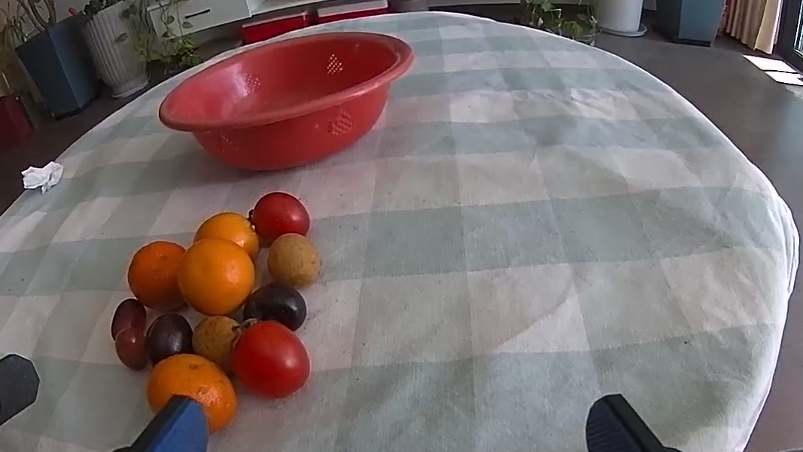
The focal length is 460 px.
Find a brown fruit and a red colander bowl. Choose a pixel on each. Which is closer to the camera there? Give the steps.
Brown fruit: at (295, 265), depth ~ 22.5 cm
Red colander bowl: at (328, 75), depth ~ 39.5 cm
Compare the depths: 22.5 < 39.5
Answer: brown fruit
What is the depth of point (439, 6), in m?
2.115
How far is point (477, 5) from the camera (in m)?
2.086
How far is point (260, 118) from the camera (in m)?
0.251
